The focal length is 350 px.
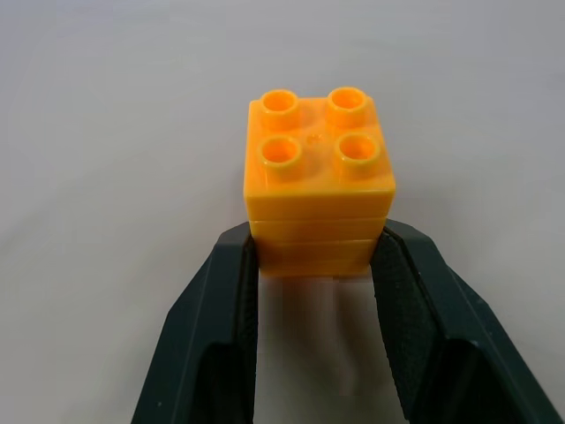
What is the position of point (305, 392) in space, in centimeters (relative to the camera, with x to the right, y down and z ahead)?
(0.6, 4.6, 8.7)

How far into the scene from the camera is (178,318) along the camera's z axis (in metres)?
0.063

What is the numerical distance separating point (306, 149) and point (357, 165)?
14mm

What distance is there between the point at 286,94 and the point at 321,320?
0.061 meters

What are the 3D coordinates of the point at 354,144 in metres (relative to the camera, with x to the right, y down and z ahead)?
(0.016, -0.015, 0.076)

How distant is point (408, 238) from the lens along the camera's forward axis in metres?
0.076

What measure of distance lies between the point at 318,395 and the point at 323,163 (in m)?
0.058

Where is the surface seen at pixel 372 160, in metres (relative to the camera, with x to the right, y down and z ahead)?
(0.018, -0.011, 0.071)

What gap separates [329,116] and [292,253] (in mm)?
35

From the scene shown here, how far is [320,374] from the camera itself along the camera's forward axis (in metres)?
0.089

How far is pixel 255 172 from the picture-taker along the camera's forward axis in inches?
3.04

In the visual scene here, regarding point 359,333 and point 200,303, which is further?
point 359,333

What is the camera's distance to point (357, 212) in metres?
0.076

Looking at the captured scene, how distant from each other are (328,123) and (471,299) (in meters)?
0.049

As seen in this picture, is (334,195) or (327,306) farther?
(327,306)

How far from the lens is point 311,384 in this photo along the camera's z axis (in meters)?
0.088

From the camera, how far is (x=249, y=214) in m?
0.079

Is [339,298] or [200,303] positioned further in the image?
[339,298]

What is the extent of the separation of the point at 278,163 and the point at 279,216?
0.013 meters

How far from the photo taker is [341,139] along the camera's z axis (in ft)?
0.244

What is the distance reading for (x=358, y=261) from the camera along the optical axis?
9.5 centimetres
